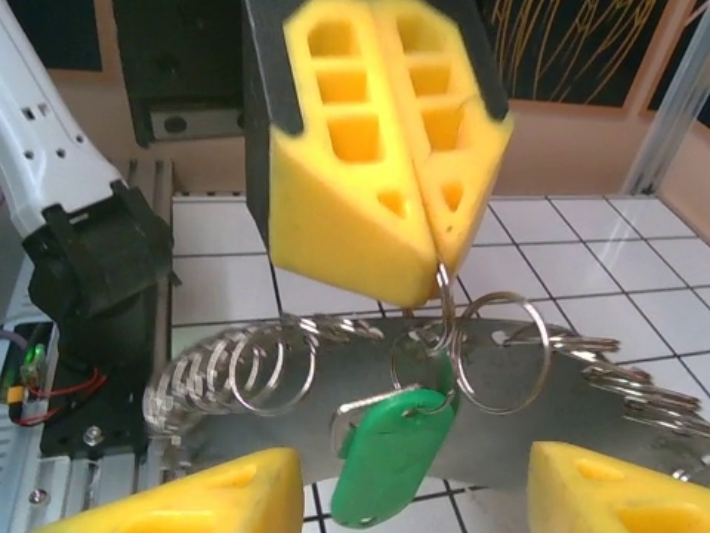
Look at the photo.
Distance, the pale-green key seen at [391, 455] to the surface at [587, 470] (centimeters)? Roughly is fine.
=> I'd say 5 cm.
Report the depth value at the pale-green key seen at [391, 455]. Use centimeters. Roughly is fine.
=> I'd say 12 cm.
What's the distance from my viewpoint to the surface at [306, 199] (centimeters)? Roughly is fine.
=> I'd estimate 11 cm.
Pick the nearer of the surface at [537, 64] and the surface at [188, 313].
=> The surface at [188, 313] is nearer the lens.
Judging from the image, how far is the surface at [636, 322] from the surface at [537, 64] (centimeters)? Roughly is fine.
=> Estimated: 37 cm.
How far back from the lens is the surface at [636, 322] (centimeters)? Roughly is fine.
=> The surface at [636, 322] sits about 63 cm away.
